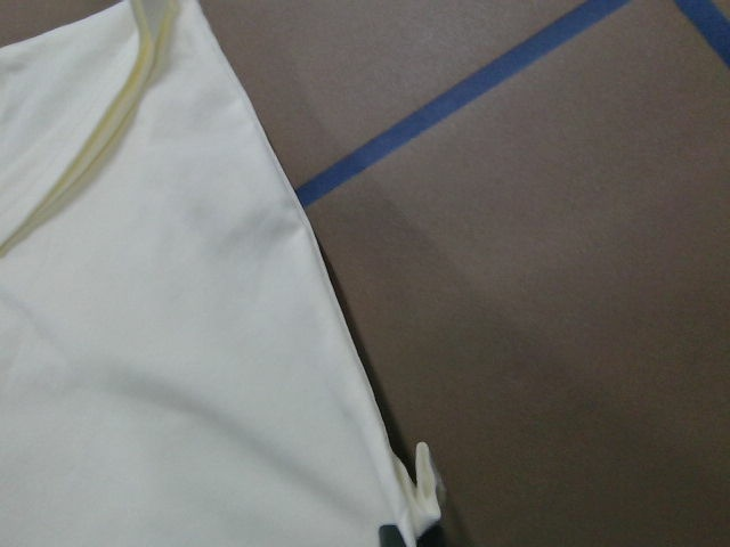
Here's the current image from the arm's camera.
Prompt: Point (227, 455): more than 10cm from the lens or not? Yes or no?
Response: Yes

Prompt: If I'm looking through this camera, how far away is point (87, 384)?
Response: 23.9cm

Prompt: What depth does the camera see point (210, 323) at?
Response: 22.7cm

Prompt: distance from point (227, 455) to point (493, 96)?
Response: 18.1cm

